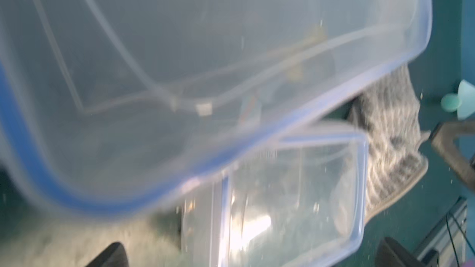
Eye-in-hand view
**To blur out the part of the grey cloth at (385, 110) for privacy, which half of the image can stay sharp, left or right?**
Left

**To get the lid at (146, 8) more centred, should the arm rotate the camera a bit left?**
Yes

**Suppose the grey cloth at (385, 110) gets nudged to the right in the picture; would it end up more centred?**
No

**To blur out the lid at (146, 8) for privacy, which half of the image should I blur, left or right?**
Left

